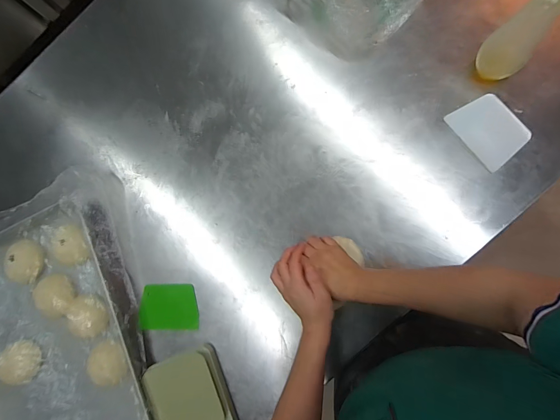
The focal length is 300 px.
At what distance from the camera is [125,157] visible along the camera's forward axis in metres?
0.676

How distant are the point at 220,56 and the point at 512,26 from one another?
53.8 centimetres

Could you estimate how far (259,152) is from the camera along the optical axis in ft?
2.054

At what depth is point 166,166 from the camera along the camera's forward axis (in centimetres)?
66.0

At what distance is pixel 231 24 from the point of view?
0.664 m

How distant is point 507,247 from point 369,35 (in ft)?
4.657

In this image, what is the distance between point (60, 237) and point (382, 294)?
65.1cm

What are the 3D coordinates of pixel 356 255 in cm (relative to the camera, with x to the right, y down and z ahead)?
(13.8, 8.3, 54.2)

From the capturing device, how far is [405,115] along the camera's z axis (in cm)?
59.1

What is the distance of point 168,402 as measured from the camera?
608 mm

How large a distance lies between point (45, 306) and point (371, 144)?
0.777 m

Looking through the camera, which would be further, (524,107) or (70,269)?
(70,269)

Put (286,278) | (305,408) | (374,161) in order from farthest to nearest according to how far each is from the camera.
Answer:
(374,161)
(286,278)
(305,408)

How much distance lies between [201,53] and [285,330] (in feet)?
2.053

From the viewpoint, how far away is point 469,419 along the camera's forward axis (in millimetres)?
207

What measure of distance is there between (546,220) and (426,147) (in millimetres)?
1246

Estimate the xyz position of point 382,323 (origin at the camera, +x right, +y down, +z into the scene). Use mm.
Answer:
(192, 212, 559)

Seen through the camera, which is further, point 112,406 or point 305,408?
point 112,406

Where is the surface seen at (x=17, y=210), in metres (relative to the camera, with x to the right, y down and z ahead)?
(-0.582, 0.001, 0.665)

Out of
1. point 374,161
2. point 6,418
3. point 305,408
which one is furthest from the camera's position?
point 6,418

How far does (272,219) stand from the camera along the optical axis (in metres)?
0.611

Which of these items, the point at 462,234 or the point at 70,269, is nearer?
the point at 462,234

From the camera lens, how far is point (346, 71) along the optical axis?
0.618 m
